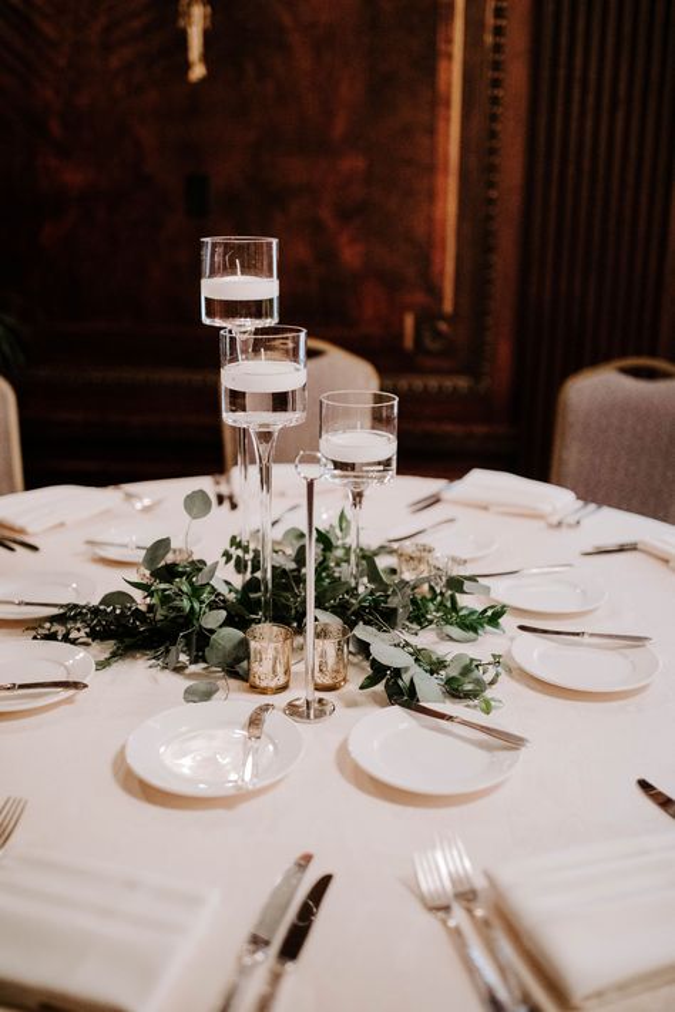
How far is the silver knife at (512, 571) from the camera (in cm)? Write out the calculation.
Opposite edges: (464, 579), (573, 565)
Real size across the view ≈ 18.8 cm
Size in pixels = √((573 − 464)² + (579 − 565)²) = 110 px
Focal length ≈ 950 px
Depth = focal length × real size ÷ size in pixels = 950 × 18.8 ÷ 110 = 162.4 cm
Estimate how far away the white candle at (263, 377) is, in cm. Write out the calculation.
Opposite edges: (220, 377), (307, 377)
Real size across the view ≈ 11.4 cm
Size in pixels = 307 − 220 = 87 px
Depth = focal length × real size ÷ size in pixels = 950 × 11.4 ÷ 87 = 124.5 cm
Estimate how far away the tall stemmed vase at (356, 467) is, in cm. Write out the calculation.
Opposite edges: (358, 390), (358, 586)
Real size across the view ≈ 25.5 cm
Size in pixels = 586 − 390 = 196 px
Depth = focal length × real size ÷ size in pixels = 950 × 25.5 ÷ 196 = 123.6 cm
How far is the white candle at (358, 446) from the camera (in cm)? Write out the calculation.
Opposite edges: (319, 446), (396, 446)
Real size across the view ≈ 9.9 cm
Size in pixels = 396 − 319 = 77 px
Depth = focal length × real size ÷ size in pixels = 950 × 9.9 ÷ 77 = 122.1 cm
